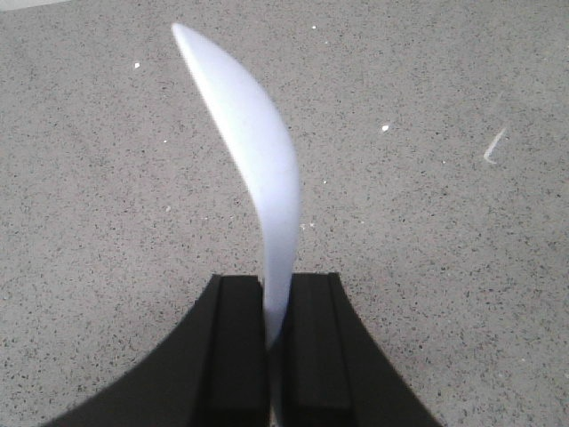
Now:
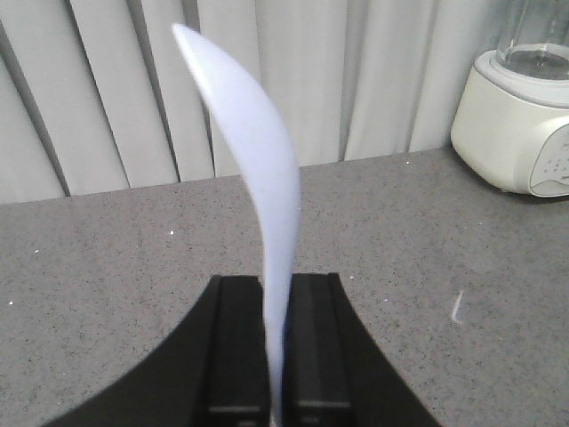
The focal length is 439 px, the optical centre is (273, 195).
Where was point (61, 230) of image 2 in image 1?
out of view
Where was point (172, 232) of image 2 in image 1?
[137, 65]
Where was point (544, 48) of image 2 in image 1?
out of view
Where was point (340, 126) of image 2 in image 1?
out of view
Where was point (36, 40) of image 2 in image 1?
out of view
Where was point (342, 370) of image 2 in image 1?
on the gripper
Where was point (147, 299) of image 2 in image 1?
[109, 159]
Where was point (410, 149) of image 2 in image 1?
out of view
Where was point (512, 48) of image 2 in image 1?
out of view
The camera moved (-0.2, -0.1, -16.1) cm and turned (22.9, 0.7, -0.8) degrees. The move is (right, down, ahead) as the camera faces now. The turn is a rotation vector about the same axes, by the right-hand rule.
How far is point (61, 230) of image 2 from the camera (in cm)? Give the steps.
Same point in image 1: out of view, so can't triangulate
Depth ≈ 66.6 cm
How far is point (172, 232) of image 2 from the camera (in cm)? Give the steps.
Same point in image 1: (137, 65)
Lens distortion: small
With the camera's turn undone = (137, 65) rotated by (-22.9, -0.7, 0.8) degrees = (137, 242)
Disparity in x = 137 − 172 = -35 px
Pixels from centre = 137 − 273 = -136 px
Depth = (focal length × move right − pixels from centre × move ahead) ÷ disparity = (439 × (-0.2) − (-136) × (-16.1)) ÷ (-35) = (-87.8 − 2189.6) ÷ (-35) = -2277.4 ÷ (-35) = 65.1 cm
